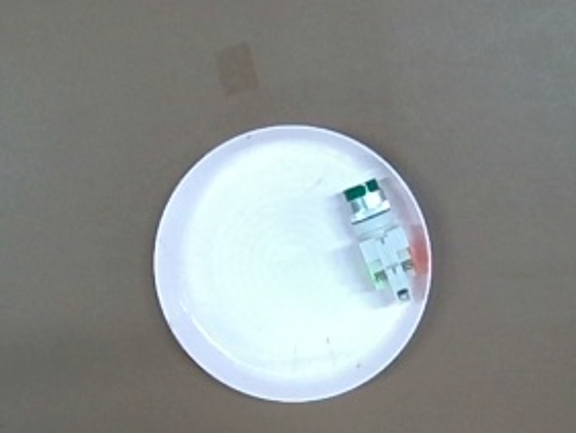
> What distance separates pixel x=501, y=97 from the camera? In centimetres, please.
Depth: 53 cm.
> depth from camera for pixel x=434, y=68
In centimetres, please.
The camera is 54 cm from pixel x=434, y=68.
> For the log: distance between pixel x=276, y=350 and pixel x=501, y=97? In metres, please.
It's about 0.23 m.
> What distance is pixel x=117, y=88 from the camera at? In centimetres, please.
Roughly 54 cm from the viewpoint.
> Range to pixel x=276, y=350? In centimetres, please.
Approximately 54 cm.
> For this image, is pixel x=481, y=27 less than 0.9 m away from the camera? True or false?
True.
